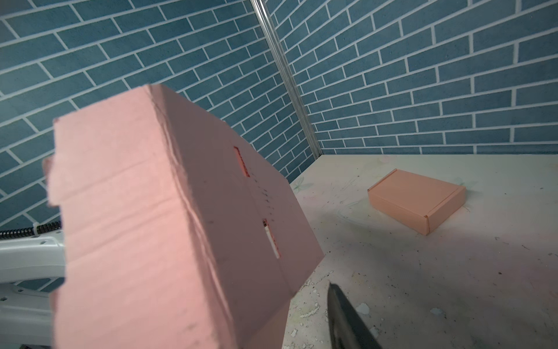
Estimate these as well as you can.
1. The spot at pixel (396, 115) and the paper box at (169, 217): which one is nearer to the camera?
the paper box at (169, 217)
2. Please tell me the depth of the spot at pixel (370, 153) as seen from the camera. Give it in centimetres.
~77.3 cm
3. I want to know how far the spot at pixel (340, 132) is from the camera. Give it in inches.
~32.3 in
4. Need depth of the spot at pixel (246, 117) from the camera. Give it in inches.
~30.0 in
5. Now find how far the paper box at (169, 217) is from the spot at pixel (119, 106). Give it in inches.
~1.9 in
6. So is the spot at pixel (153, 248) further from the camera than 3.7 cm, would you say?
yes
